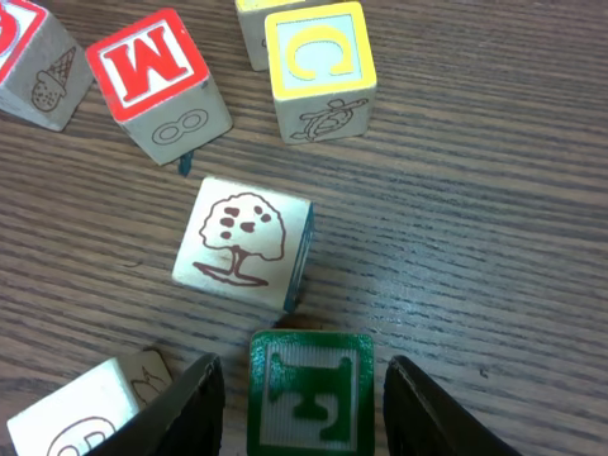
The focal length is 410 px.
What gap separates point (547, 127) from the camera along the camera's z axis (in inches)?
5.57

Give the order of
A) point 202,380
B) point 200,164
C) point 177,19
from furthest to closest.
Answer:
point 200,164 > point 177,19 > point 202,380

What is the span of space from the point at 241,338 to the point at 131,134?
7.1cm

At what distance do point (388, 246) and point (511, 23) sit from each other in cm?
9.8

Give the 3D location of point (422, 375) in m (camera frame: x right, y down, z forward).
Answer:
(0.023, 0.029, 0.080)

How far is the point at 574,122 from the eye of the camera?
14.2cm

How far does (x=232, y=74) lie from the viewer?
152 mm

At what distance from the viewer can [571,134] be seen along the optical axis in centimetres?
14.1

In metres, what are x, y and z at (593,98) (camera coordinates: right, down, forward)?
(0.102, -0.046, 0.143)

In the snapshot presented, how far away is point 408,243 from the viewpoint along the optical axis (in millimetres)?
134

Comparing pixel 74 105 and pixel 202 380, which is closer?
pixel 202 380

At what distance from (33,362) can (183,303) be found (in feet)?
0.17

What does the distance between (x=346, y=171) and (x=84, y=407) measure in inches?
4.00

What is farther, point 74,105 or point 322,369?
point 74,105

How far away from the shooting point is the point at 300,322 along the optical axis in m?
0.13

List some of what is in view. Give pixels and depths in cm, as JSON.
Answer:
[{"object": "white tree block", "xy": [243, 234], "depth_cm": 10.6}]

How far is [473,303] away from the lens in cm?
12.9

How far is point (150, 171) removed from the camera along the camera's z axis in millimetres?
144
